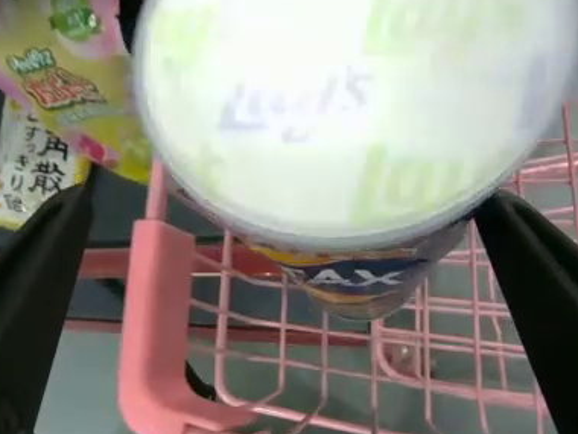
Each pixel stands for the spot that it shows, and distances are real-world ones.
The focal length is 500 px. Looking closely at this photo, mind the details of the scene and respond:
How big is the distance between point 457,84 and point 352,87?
0.046 ft

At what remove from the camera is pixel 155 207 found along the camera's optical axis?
0.621ft

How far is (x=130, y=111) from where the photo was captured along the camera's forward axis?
0.342m

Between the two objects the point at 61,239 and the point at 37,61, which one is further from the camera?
the point at 37,61

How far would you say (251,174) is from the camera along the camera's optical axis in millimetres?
72

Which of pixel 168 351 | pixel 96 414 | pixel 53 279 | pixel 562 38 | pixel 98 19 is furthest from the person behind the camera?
pixel 96 414

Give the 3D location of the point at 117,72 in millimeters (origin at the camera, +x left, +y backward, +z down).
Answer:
(106, -301, -90)

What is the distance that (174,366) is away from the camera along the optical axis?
179mm

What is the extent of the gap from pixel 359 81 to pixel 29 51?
322 millimetres

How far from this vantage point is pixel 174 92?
2.96 inches

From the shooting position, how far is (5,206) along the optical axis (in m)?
0.485

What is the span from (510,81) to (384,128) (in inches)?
0.69

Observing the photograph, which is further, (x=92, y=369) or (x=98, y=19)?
(x=92, y=369)

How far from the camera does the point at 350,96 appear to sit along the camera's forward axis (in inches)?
2.86

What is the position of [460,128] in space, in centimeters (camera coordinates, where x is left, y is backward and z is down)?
(-2.3, -7.0, -1.2)

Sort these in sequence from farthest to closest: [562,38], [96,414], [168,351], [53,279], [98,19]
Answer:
1. [96,414]
2. [98,19]
3. [168,351]
4. [53,279]
5. [562,38]

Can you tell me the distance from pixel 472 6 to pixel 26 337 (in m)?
0.087

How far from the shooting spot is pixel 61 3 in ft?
0.932

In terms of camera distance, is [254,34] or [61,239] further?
[61,239]

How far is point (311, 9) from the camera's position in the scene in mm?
76

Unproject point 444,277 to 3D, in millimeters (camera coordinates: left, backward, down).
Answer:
(-242, -806, 96)

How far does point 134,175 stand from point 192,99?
1.230ft
